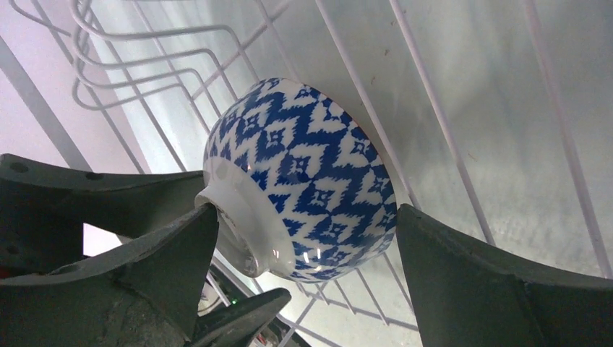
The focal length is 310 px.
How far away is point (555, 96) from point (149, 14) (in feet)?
1.01

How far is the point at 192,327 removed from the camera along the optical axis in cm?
11.4

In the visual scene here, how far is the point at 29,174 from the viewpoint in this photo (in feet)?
0.53

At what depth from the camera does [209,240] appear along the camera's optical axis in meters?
0.13

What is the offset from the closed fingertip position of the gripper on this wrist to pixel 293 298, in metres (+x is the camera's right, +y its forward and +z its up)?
(-0.017, 0.229, -0.136)

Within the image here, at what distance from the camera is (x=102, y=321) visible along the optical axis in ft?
0.21

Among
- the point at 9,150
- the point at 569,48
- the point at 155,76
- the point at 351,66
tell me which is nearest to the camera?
the point at 569,48

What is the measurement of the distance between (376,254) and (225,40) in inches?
6.87

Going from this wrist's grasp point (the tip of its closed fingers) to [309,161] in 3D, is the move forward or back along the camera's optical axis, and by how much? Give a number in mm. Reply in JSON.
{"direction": "back", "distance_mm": 23}

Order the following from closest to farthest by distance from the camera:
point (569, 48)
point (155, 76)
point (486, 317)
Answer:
point (486, 317)
point (569, 48)
point (155, 76)

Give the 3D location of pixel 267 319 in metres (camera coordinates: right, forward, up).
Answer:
(-0.021, 0.157, -0.074)

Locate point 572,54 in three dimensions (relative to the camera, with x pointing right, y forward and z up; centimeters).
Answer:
(8.2, 9.6, 3.7)

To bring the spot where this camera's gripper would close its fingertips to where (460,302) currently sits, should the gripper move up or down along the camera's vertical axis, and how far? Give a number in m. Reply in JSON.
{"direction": "down", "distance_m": 0.019}

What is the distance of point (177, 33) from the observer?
24.6 centimetres

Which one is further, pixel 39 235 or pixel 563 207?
pixel 39 235

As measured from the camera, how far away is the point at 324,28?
6.09 inches

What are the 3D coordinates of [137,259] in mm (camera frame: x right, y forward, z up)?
(-44, 80, -22)

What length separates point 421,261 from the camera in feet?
0.38

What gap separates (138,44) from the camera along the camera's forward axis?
1.075 feet

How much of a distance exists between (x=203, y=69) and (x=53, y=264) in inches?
6.80

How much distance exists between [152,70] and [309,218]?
0.30 meters

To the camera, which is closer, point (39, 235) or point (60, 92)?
point (39, 235)

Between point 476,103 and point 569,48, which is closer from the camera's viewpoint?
point 569,48

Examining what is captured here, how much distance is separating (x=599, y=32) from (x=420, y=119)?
0.07 m

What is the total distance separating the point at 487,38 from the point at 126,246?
0.14 m

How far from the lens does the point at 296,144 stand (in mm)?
128

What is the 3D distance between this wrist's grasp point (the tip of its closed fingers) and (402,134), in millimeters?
60
